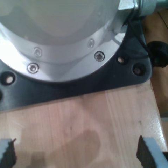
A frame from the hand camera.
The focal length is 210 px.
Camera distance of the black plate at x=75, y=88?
About 18.2 centimetres
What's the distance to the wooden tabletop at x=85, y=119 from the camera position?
About 18.2 centimetres
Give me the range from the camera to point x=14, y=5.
About 10.4 centimetres
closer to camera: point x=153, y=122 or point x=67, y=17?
Point x=67, y=17
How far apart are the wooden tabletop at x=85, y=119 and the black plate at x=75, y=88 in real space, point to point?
About 2.8 centimetres
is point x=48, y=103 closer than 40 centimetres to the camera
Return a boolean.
True
